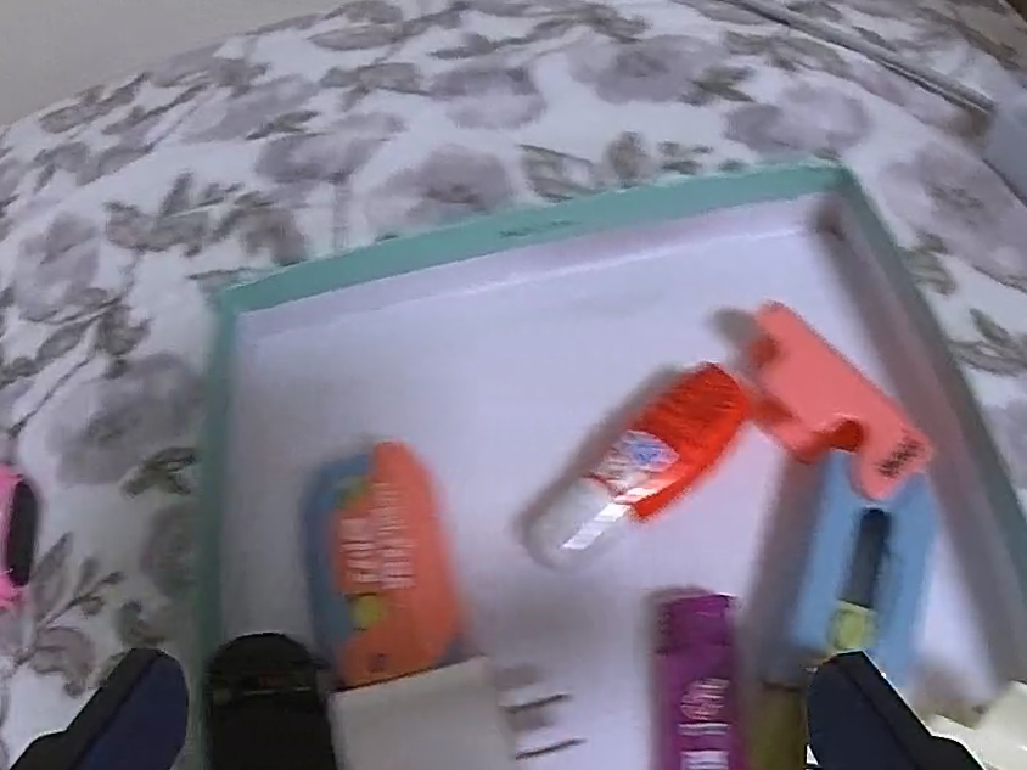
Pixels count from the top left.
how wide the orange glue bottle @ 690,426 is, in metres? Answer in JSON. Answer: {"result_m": 0.02}
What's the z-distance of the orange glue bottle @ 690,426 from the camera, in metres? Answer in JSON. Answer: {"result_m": 0.21}
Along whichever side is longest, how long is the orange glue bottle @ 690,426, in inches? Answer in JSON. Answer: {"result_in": 3}
